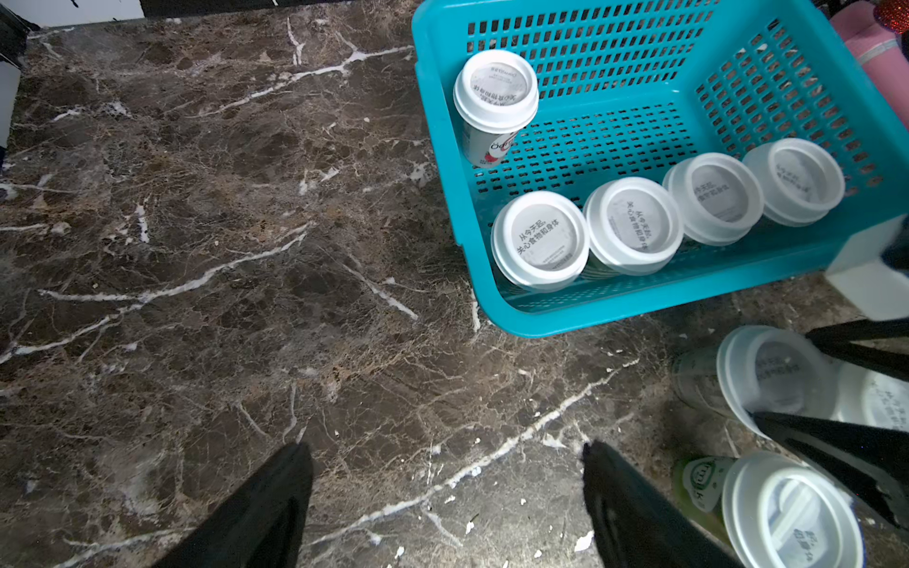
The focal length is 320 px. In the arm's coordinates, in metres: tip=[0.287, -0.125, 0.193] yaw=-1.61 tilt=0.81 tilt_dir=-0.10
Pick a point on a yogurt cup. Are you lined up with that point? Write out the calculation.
Yogurt cup: at (497, 93)
Going straight down, the gripper lands at: (433, 418)
Error right in the picture ≈ 0.050 m
Error up in the picture ≈ 0.245 m
Picture right, in the arm's axes = (cos(yaw), sin(yaw)) = (cos(-1.61), sin(-1.61)) = (-0.039, -0.999)
Picture up, in the arm's axes = (-sin(yaw), cos(yaw)) = (0.999, -0.039)
Move = error right × picture right + error up × picture up = 0.050 × (-0.039, -0.999) + 0.245 × (0.999, -0.039) = (0.243, -0.060) m
Target = tip + move = (0.287, -0.125) + (0.243, -0.060) = (0.530, -0.185) m
Length of the move = √(0.243² + (-0.060)²) = 0.250 m
Lined up (within 0.02 m)? 0.250 ≥ 0.02, so no
